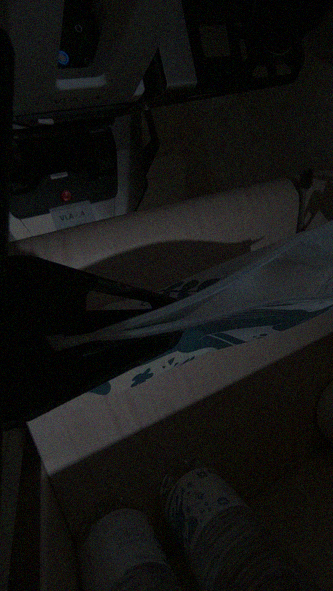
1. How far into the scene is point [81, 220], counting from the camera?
0.747 m
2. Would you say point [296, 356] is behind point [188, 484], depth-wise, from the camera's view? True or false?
True
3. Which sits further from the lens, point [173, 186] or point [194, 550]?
Point [173, 186]
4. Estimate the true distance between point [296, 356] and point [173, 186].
0.887 m
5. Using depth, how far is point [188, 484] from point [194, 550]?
0.052 m
